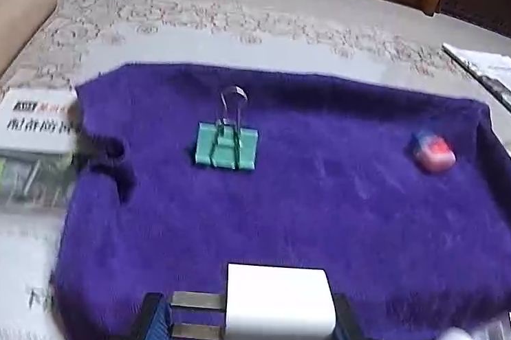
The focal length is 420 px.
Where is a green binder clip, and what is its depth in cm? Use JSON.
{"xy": [226, 145], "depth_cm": 28.4}
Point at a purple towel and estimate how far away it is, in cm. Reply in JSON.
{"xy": [425, 254], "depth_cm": 26.5}
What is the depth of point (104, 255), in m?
0.196
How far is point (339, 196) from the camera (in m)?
0.287
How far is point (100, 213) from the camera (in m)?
0.208
